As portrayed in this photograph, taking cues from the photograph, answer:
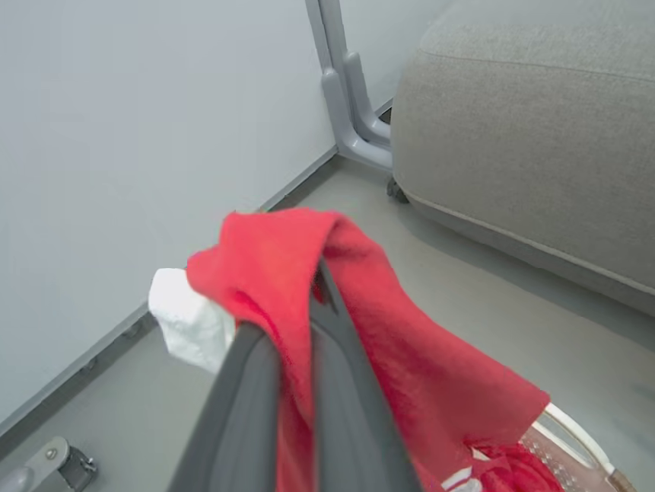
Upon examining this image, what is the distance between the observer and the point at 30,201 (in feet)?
1.397

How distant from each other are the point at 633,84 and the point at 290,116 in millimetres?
493

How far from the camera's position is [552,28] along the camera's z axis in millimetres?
396

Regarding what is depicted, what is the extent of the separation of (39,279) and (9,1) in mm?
344

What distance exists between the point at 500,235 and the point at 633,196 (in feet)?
0.549

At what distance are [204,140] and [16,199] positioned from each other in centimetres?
27.4

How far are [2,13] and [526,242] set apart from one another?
0.667 metres

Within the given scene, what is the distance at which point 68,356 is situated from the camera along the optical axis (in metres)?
0.549

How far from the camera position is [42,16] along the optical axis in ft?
1.190

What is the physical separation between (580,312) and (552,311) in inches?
1.38

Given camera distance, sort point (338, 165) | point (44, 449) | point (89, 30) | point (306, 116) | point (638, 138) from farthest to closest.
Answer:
point (338, 165), point (306, 116), point (44, 449), point (89, 30), point (638, 138)

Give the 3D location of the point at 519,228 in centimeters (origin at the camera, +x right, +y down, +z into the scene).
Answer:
(24.4, -2.3, 50.0)

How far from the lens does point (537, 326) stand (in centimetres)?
55.0

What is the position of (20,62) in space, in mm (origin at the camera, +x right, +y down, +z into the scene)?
(-343, -207, 365)

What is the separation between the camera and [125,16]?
42.4 centimetres

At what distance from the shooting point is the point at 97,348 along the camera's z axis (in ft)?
1.918

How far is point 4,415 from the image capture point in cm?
50.8

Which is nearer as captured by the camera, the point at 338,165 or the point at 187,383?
the point at 187,383

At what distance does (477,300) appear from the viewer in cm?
59.4

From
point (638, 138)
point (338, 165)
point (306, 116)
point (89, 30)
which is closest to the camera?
point (638, 138)

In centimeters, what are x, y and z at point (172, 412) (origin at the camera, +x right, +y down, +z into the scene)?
(-24.2, 26.2, 56.0)

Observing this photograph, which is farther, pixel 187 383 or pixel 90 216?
pixel 187 383

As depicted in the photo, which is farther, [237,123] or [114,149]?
[237,123]
